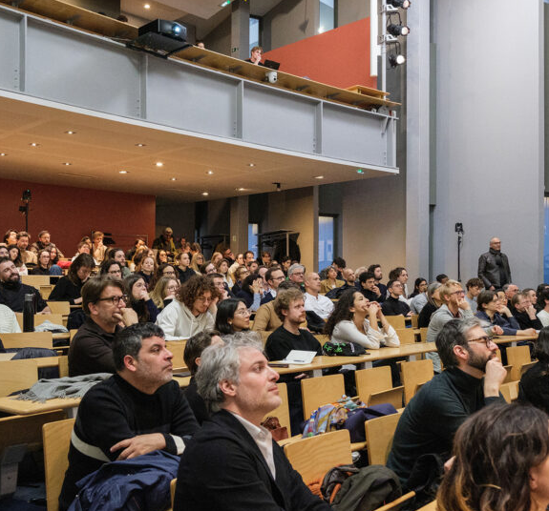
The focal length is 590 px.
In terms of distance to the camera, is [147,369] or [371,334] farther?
[371,334]

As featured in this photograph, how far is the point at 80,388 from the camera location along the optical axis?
3153 millimetres

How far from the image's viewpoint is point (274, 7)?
48.9 ft

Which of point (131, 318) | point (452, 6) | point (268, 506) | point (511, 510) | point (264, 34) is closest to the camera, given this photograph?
point (511, 510)

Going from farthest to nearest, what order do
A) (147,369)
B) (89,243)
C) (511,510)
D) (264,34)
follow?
(264,34) → (89,243) → (147,369) → (511,510)

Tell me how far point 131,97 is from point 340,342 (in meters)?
4.58

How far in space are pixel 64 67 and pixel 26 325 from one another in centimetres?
342

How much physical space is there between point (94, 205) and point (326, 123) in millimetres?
6009

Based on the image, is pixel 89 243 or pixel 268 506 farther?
pixel 89 243

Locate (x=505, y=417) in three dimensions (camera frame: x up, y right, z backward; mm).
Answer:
(-350, 499, -1255)

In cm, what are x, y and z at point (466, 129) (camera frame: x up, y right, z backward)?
(246, 373, -1132)

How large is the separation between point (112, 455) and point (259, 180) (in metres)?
9.66

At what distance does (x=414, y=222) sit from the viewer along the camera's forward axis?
11.2m

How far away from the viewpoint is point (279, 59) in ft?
43.1

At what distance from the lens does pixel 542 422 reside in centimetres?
125

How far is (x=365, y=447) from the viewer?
3.01 meters

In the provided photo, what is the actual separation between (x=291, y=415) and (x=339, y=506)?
5.00 feet

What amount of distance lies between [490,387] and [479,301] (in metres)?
3.59

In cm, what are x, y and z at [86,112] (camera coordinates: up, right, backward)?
(167, -220, -710)

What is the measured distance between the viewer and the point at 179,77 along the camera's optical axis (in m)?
8.01

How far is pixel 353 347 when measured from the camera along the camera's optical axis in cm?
456

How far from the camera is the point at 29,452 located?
11.0 ft

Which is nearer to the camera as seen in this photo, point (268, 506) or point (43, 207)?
point (268, 506)
